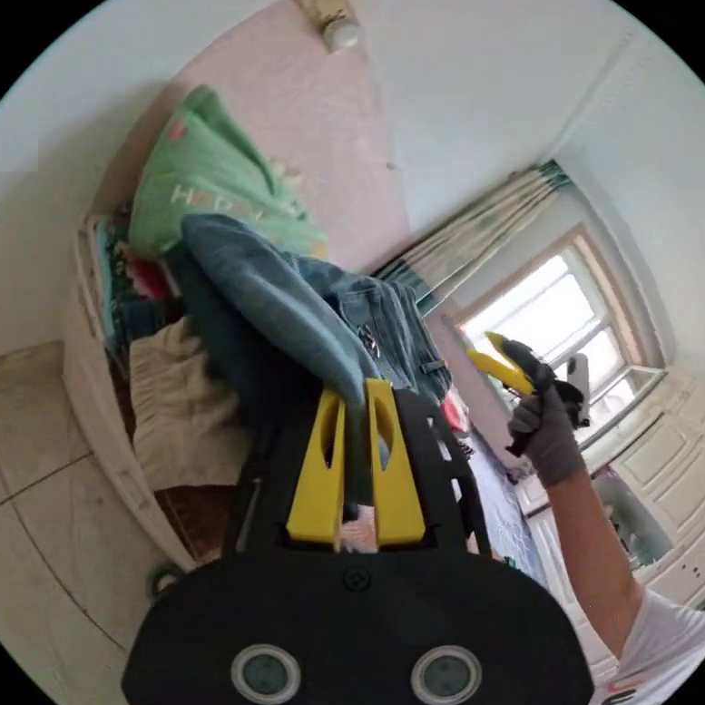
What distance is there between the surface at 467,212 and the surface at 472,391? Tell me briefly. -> 2.60m
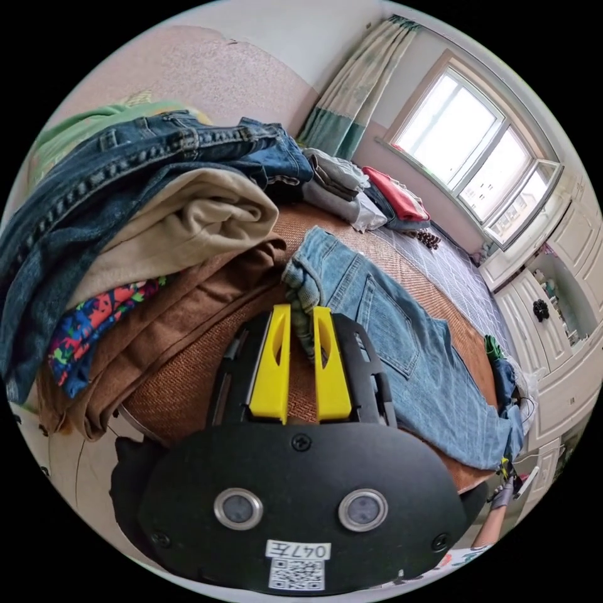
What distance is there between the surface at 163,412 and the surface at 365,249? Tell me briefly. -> 0.86m
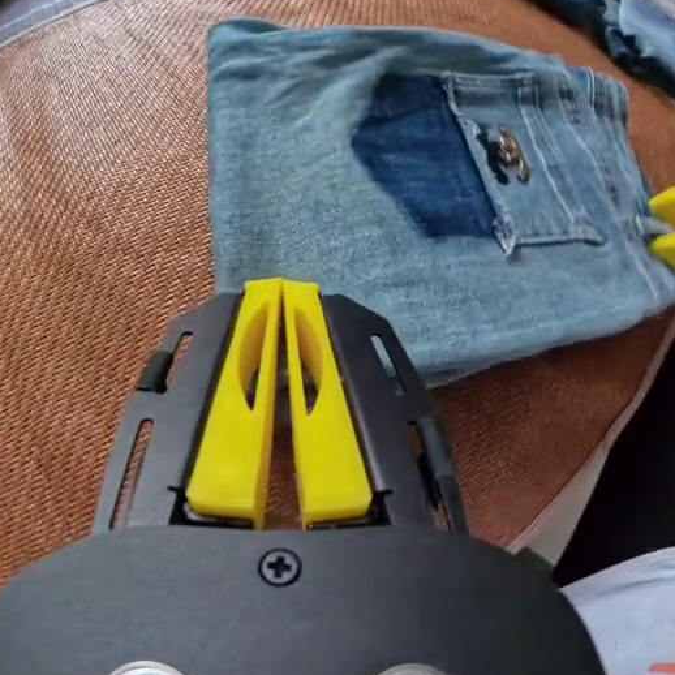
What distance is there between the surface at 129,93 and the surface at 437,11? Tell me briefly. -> 0.60m
